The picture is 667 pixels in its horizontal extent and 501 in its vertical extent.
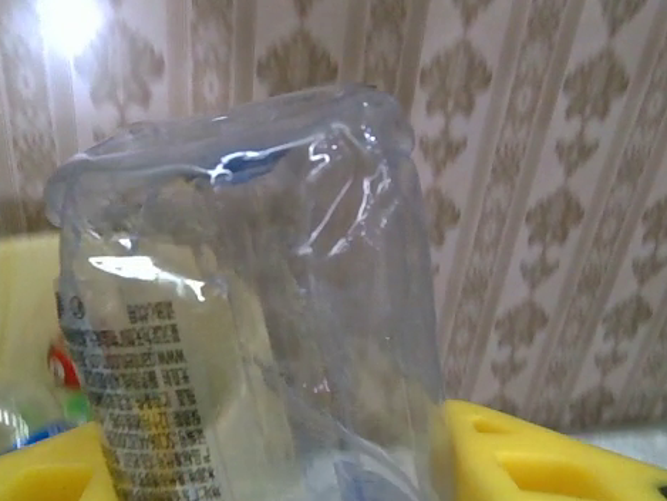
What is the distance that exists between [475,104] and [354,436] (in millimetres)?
473

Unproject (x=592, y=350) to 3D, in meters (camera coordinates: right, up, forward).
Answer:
(0.315, -0.122, 0.704)

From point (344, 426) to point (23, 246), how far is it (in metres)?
0.42

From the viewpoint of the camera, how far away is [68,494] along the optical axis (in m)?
0.07

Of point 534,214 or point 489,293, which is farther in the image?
point 489,293

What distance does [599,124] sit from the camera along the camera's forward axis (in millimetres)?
545

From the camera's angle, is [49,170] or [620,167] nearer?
[49,170]

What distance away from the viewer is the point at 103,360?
0.215 ft

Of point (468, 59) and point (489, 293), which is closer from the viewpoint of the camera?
point (468, 59)

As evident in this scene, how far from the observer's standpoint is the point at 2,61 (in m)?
0.39

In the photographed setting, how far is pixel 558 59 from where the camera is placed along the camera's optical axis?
502 millimetres

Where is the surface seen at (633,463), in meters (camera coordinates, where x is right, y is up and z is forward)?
(0.038, -0.027, 0.074)

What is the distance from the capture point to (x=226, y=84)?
1.445 ft

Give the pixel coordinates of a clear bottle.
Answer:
[258,299]

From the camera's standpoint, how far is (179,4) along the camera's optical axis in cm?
40.2

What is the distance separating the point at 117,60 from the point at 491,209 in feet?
1.23

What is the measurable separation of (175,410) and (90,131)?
422mm

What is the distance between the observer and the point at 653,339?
0.72m
